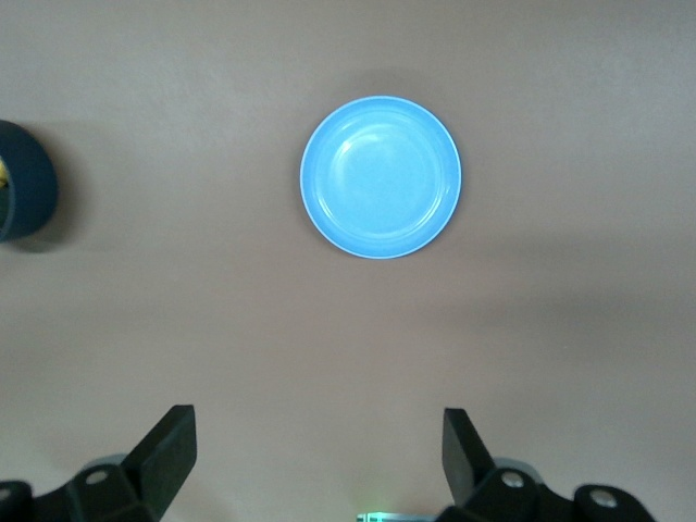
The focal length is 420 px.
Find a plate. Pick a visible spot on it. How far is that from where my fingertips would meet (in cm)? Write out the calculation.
Where the fingertips would meet: at (323, 415), depth ≈ 16.4 cm
Plate: at (381, 171), depth ≈ 53.2 cm
Ahead = object depth − fingertip depth = 53.2 − 16.4 = 36.8 cm
Right of the fingertips ≈ 4.9 cm
Down from the fingertips ≈ -17.5 cm
Straight-line distance = √(ahead² + right² + down²) = √(36.8² + 4.9² + (-17.5)²) = 41.0 cm
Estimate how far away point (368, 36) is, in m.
0.51
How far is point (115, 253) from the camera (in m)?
0.60
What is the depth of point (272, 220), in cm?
56.9
